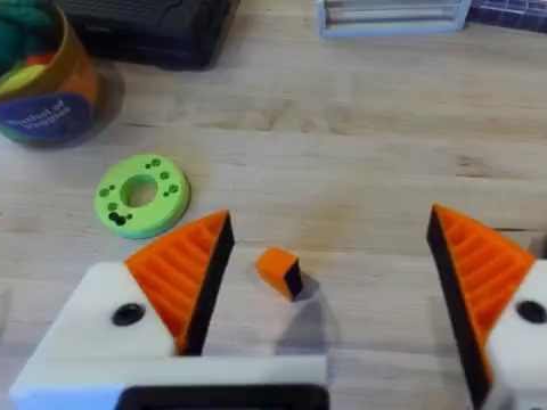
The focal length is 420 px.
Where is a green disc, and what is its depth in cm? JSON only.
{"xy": [140, 221], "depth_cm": 40.2}
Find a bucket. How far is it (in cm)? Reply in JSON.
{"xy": [39, 113], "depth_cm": 40.7}
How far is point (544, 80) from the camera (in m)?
0.50
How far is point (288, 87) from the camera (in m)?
0.50
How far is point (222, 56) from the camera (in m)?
0.52
